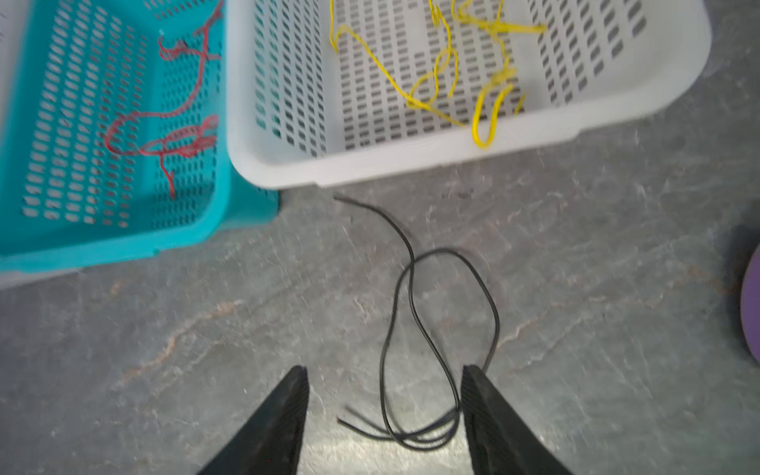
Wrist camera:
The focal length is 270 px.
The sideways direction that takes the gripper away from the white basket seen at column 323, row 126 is right.
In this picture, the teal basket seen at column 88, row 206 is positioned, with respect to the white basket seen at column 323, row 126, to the left.
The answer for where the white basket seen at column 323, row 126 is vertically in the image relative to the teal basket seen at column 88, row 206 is up.
